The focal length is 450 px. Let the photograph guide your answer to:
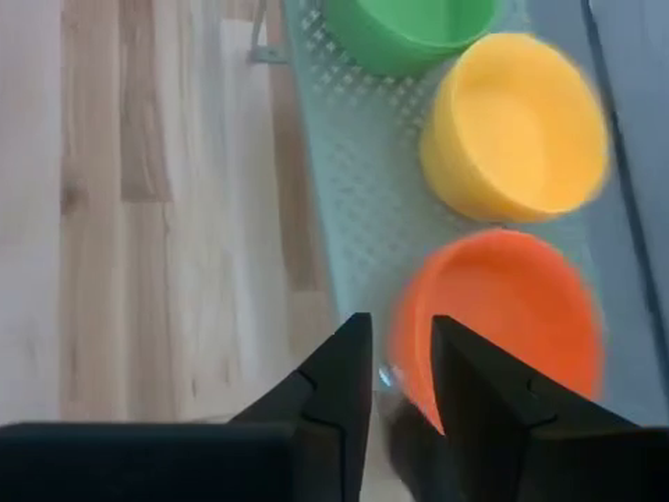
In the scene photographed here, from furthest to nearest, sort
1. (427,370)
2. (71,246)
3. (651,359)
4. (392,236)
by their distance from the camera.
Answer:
(651,359)
(71,246)
(392,236)
(427,370)

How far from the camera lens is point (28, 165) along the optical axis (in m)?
0.360

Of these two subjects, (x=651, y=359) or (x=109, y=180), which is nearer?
(x=109, y=180)

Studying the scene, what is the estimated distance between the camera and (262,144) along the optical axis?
16.53 inches

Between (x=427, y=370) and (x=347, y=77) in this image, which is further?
(x=347, y=77)

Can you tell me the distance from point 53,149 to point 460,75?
314 millimetres

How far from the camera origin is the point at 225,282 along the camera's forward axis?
38.6 centimetres

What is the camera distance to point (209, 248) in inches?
15.25

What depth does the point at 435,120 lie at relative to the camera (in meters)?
0.266

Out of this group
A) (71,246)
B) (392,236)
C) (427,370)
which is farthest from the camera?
(71,246)

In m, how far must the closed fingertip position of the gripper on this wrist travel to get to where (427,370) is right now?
0.118

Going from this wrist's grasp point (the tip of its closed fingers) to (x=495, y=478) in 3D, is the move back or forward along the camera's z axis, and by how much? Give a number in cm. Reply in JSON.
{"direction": "back", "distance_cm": 4.0}

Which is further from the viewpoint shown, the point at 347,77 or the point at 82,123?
the point at 82,123

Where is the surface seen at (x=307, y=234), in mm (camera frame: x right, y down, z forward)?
(-24, -14, 415)

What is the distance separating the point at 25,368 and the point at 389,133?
1.004 feet

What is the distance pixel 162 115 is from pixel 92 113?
5.3cm

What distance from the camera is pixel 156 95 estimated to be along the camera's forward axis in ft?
1.315

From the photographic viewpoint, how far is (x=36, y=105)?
14.60 inches

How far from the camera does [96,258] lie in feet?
1.184

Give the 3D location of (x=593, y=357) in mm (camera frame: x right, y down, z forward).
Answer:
(138, 57, 233)

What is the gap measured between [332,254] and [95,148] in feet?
0.774

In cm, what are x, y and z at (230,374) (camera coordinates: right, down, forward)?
(-8.4, 10.0, 37.1)

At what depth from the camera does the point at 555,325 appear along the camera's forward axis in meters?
0.249

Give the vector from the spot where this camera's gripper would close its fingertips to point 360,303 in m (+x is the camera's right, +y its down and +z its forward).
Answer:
(-0.001, 0.012, 0.162)

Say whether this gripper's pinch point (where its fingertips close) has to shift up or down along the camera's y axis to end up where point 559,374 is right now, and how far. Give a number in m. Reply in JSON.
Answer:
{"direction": "down", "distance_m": 0.048}

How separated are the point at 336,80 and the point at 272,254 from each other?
0.540 feet

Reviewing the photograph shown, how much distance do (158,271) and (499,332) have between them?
0.265m
